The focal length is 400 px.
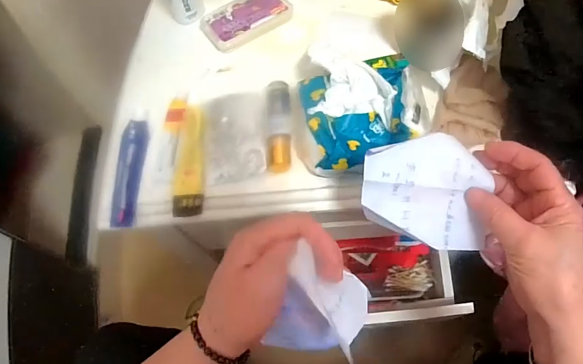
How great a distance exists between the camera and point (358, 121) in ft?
1.066

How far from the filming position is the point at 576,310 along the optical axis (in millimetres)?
200

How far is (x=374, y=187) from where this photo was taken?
267 mm

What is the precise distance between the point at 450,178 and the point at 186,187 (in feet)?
0.717

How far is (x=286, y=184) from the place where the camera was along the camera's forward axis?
34.1 centimetres

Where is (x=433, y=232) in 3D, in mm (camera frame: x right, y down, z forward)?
(101, 36, 270)

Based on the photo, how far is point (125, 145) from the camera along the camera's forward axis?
366 mm

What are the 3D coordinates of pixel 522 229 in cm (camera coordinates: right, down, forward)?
(14.5, 2.8, 22.1)

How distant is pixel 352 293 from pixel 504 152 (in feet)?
0.495

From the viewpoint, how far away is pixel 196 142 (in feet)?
1.196

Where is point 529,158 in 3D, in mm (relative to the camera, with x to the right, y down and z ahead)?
(162, -20, 240)

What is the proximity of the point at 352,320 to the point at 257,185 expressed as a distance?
140 mm

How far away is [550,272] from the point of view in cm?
20.7

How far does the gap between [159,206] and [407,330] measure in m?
0.799

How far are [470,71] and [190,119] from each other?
0.273 metres

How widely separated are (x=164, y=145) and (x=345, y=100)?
174mm

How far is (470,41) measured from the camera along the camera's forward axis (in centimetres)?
29.9

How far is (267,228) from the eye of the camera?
0.882 ft
